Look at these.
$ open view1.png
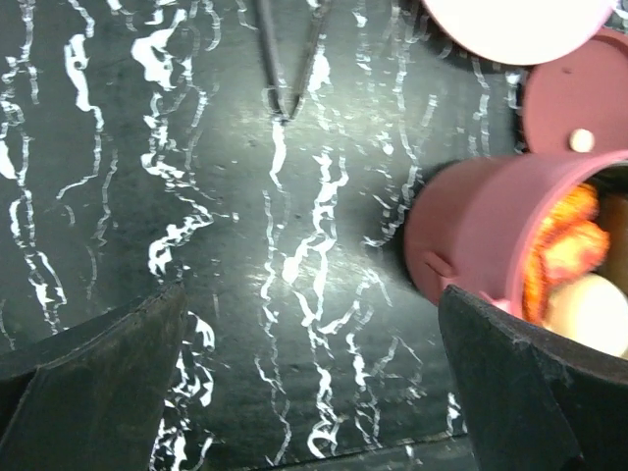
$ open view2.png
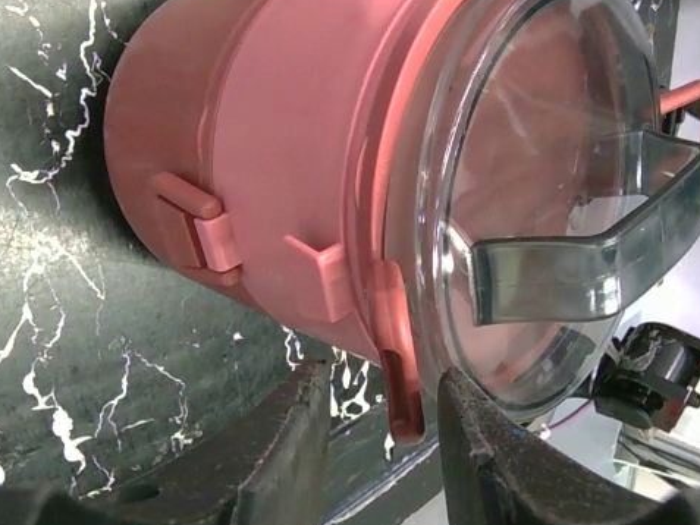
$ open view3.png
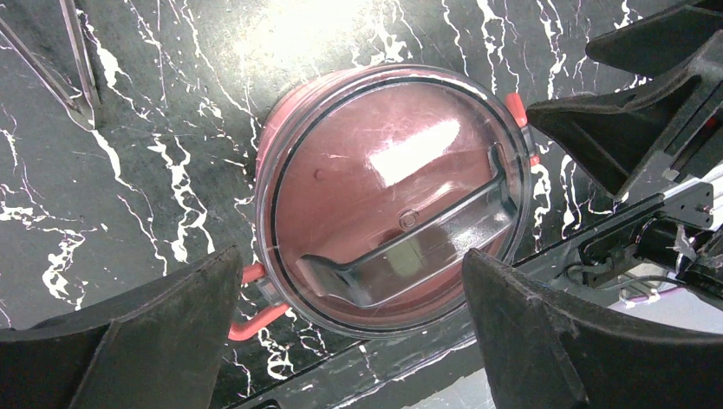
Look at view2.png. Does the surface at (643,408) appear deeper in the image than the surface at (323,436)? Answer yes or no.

yes

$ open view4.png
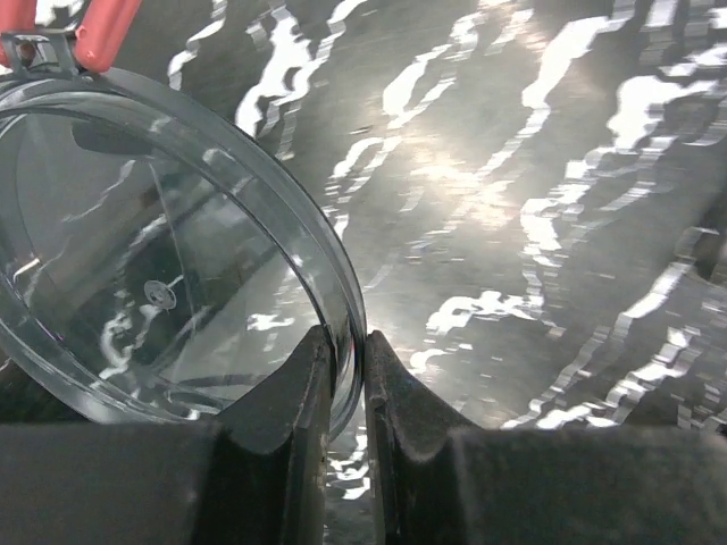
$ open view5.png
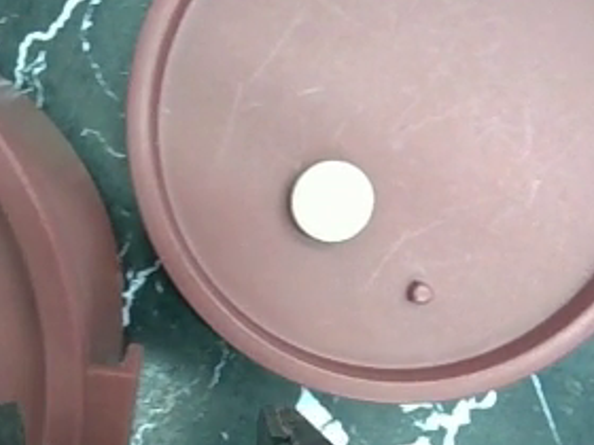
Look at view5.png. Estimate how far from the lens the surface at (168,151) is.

approx. 24.7 centimeters

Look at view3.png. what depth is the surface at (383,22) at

approx. 33.1 centimeters

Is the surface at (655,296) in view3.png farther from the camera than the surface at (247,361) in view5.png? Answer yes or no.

yes

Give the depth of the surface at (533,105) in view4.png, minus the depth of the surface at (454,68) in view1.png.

-10.6 centimeters

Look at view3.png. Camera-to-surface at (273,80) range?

approx. 32.1 centimeters

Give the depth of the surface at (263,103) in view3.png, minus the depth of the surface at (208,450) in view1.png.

-5.1 centimeters

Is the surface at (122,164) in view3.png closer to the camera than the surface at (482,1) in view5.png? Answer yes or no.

no

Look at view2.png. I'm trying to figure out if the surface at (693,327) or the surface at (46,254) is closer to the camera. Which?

the surface at (46,254)

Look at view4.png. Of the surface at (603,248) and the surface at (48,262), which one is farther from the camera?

the surface at (603,248)

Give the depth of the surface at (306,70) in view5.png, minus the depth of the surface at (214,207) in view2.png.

4.9 centimeters

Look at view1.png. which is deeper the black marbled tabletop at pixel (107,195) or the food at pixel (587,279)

the black marbled tabletop

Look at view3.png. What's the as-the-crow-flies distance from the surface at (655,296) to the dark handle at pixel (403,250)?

approx. 55.8 centimeters

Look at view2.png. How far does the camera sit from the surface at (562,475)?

approx. 7.7 centimeters

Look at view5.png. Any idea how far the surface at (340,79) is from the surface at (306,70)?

approx. 0.9 centimeters

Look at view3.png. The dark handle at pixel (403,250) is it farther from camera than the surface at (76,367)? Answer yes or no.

yes

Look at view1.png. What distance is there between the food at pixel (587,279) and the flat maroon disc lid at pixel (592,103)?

approx. 20.7 centimeters

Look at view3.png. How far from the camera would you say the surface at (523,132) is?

approx. 19.3 centimeters

